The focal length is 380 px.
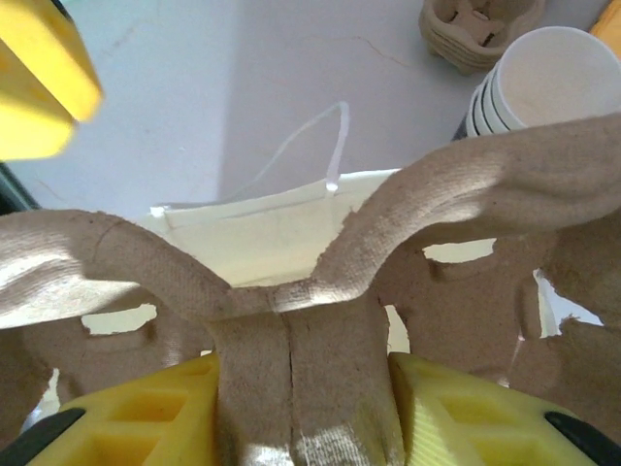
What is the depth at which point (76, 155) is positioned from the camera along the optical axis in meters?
0.45

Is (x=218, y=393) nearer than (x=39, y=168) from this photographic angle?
Yes

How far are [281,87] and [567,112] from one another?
29.3 centimetres

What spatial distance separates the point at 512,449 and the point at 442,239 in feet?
0.15

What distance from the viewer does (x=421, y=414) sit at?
6.5 centimetres

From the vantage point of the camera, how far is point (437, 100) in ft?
1.42

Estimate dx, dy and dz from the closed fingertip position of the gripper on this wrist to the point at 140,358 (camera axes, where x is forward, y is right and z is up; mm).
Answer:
(7, -46, 0)

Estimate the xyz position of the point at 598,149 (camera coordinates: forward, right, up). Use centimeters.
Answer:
(6.7, 5.2, 1.5)

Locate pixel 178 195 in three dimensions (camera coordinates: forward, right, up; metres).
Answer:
(0.431, -0.148, 0.042)

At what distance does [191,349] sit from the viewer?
0.314 feet

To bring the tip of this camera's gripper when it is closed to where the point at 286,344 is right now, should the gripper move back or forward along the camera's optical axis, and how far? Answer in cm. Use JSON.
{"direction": "back", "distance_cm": 2.3}

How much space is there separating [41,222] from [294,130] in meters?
0.39

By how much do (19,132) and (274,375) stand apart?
0.10 m

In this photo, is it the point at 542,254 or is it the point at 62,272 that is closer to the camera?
the point at 62,272

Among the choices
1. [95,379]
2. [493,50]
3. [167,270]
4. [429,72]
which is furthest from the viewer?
[429,72]

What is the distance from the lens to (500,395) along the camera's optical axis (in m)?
0.07

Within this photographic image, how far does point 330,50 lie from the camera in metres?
0.45

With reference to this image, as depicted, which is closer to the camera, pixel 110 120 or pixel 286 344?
pixel 286 344

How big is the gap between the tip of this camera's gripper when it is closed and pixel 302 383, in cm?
2.6

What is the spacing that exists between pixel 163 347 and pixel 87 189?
412 millimetres

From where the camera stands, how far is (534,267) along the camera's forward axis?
106mm

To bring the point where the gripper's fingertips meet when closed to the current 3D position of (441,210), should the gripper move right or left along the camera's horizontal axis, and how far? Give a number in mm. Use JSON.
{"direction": "right", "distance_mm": 24}

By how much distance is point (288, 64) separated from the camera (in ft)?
1.48

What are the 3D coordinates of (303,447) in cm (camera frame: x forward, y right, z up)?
(6.4, -0.1, -3.6)

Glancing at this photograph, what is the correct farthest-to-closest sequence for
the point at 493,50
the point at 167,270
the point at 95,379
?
1. the point at 493,50
2. the point at 95,379
3. the point at 167,270

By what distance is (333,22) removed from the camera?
45.6 cm

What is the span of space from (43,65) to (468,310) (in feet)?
0.55
